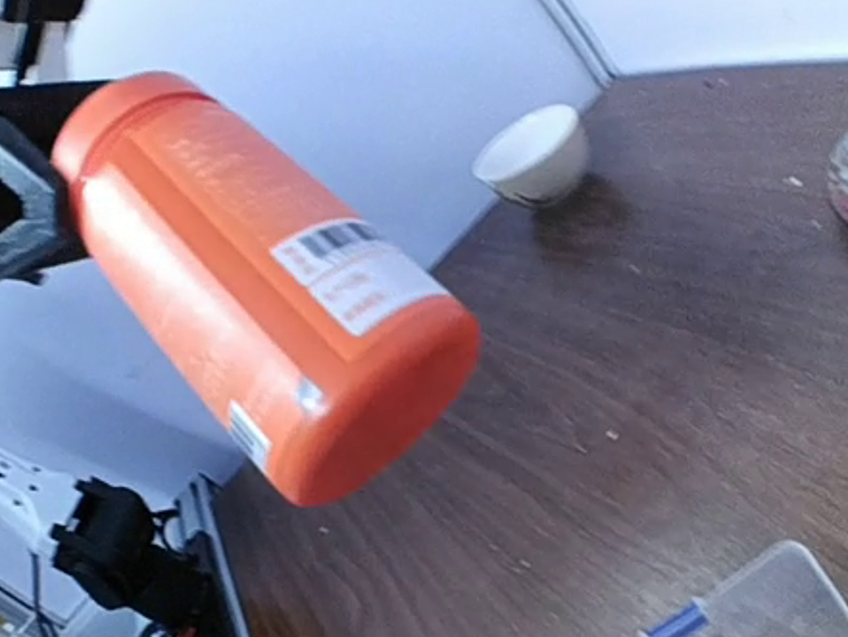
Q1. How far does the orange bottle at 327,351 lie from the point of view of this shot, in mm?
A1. Approximately 114 millimeters.

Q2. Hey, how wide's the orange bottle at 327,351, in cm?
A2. Around 4.9 centimeters, I'd say.

